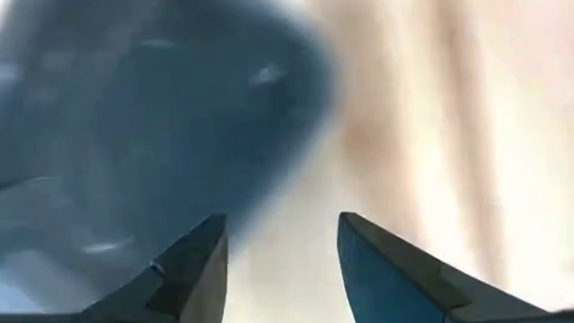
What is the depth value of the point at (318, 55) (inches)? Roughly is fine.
Approximately 10 inches.
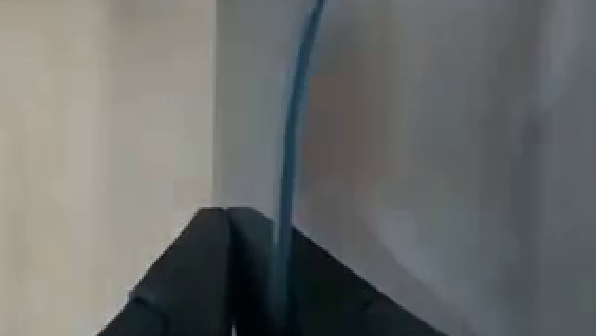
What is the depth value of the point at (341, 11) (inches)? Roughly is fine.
Approximately 8 inches.
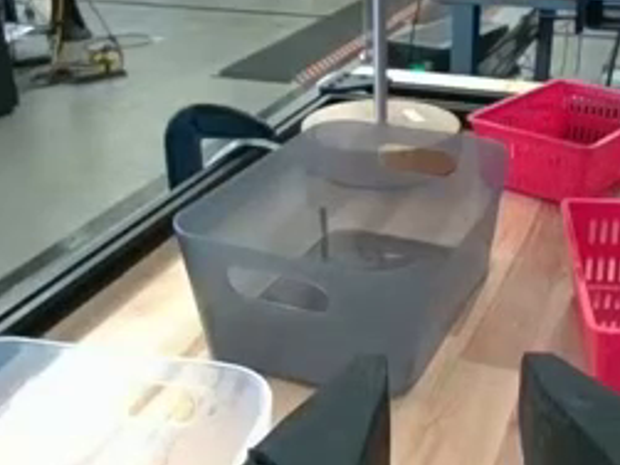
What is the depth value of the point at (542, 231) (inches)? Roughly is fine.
Approximately 22 inches.
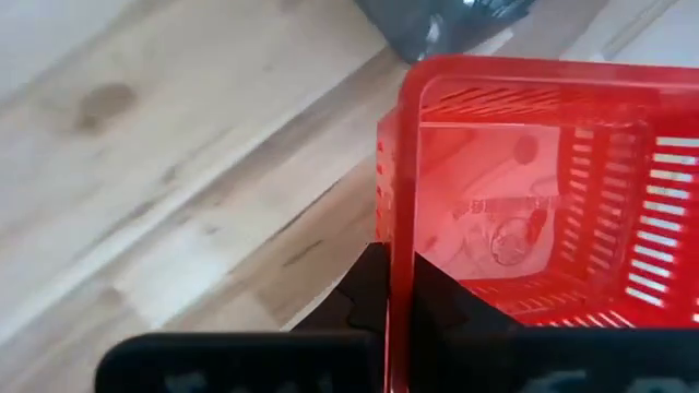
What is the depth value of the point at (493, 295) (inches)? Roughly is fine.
Approximately 7 inches.
